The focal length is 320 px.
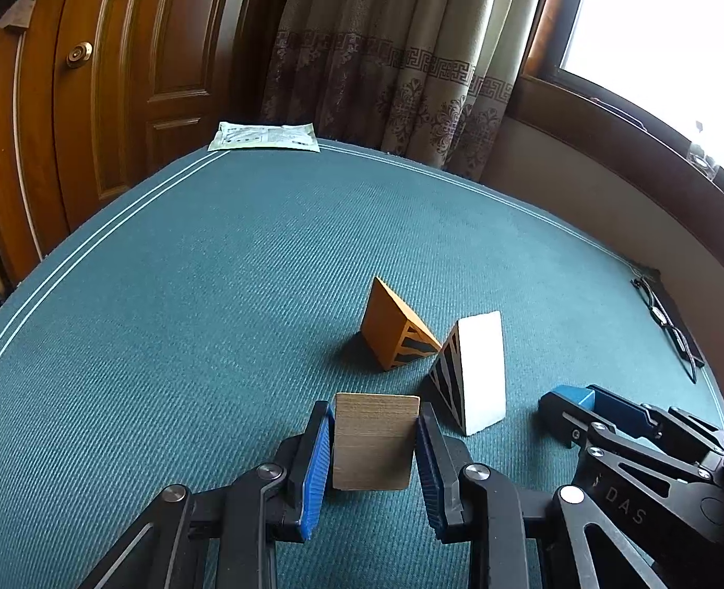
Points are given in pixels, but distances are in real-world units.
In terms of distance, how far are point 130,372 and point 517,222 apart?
0.410 meters

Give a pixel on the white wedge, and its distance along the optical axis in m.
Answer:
[477, 371], 0.143 m

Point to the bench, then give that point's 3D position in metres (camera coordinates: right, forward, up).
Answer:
(214, 312), at (-0.083, 0.168, -0.009)

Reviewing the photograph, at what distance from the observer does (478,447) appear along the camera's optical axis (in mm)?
138

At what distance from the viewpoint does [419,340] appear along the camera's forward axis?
0.504 ft

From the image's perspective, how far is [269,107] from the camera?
722mm

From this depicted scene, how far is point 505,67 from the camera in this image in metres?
0.492

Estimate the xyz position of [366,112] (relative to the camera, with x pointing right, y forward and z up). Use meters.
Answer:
(0.008, 0.667, 0.427)

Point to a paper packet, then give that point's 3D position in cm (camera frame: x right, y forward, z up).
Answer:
(262, 137), at (-13.4, 38.5, 21.5)

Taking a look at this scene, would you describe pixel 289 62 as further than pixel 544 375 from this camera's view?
Yes

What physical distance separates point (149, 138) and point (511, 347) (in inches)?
38.82

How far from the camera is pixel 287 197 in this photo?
0.282m

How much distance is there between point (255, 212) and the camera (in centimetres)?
25.3

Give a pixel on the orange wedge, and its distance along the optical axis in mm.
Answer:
[390,325], 149 mm

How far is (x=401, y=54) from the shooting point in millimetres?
551

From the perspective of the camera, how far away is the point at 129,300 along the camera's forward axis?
0.524ft

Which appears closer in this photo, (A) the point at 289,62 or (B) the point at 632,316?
(B) the point at 632,316

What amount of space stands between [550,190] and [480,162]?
6.53 inches

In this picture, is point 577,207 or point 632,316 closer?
point 632,316

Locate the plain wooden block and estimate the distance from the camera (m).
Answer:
(375,447), 0.104 m

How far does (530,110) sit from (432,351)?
638mm

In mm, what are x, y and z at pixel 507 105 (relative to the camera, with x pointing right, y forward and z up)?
(310, 563, 423)
